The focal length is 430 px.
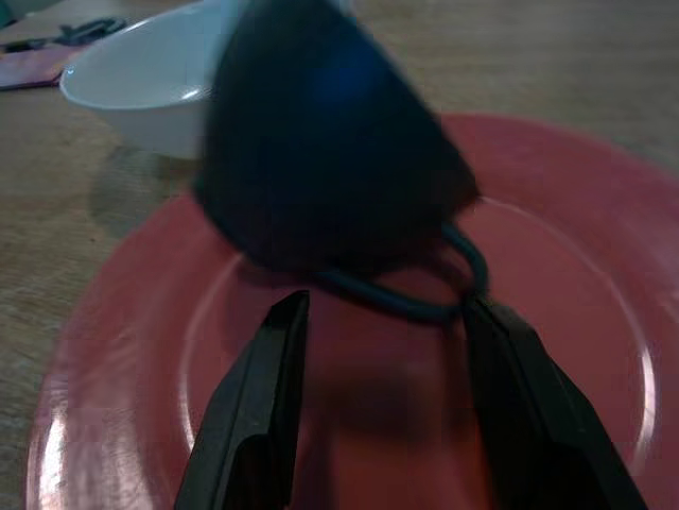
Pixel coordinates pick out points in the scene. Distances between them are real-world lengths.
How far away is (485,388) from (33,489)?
0.363ft

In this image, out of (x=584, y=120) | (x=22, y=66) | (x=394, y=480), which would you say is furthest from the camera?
(x=22, y=66)

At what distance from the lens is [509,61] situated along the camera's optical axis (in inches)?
10.40

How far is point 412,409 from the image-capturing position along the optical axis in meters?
0.115

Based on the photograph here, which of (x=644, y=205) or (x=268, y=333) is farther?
(x=644, y=205)

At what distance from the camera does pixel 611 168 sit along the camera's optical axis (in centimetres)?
15.5

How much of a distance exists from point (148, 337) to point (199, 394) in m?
0.028

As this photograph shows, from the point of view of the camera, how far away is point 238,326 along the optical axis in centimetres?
14.2

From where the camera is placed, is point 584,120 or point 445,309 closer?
point 445,309

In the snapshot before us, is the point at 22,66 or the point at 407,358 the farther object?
the point at 22,66

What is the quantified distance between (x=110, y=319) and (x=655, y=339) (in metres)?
0.162

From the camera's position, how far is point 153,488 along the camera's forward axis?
105mm

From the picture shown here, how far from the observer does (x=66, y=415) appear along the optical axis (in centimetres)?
11.9

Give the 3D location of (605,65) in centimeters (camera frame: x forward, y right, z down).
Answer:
(24.1, 14.9, -10.5)

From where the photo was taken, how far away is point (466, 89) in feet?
0.813

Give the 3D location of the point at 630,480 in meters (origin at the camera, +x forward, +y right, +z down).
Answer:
(0.062, 0.041, 0.032)

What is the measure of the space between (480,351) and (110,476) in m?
0.094

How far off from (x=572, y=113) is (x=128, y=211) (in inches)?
8.78

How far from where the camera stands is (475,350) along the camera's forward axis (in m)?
0.099

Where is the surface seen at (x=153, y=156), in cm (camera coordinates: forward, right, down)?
(25.0, -10.7, -5.6)

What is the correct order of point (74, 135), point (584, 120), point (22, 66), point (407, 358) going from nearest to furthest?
point (407, 358), point (584, 120), point (74, 135), point (22, 66)

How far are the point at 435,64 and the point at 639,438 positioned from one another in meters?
0.242

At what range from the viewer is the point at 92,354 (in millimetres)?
133
